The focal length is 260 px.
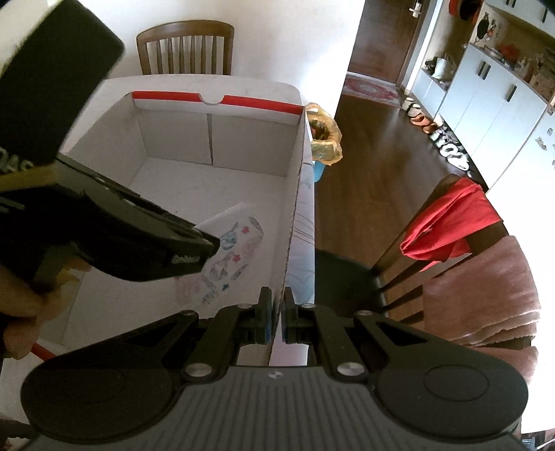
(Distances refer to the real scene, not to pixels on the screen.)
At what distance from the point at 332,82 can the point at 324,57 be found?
0.425ft

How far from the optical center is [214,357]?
0.064 m

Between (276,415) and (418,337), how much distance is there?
0.168ft

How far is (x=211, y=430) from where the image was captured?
3.9 cm

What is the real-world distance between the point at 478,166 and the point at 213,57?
1.860 metres

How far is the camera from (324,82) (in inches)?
39.08

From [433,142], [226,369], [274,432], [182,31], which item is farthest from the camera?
[433,142]

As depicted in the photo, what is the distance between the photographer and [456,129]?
5.489 ft

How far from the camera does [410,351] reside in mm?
62

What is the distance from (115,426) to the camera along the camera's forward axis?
3.4 centimetres

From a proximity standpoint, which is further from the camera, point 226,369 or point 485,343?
point 485,343

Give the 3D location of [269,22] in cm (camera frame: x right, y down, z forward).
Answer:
(-4.6, -85.3, 75.2)

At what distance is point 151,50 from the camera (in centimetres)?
72.4

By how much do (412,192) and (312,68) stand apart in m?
0.952

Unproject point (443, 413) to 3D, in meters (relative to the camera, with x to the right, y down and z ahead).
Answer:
(0.034, 0.037, 0.037)

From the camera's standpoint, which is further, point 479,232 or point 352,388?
point 479,232

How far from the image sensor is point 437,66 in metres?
1.757

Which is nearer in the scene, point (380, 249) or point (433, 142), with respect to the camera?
point (380, 249)

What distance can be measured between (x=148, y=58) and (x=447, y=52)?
100.08 inches

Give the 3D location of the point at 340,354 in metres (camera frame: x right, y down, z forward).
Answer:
(0.017, 0.032, 0.066)

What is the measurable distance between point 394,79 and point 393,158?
1.408m

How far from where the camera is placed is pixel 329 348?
68 millimetres

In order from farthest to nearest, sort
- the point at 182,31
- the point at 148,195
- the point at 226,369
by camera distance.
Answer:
1. the point at 182,31
2. the point at 148,195
3. the point at 226,369
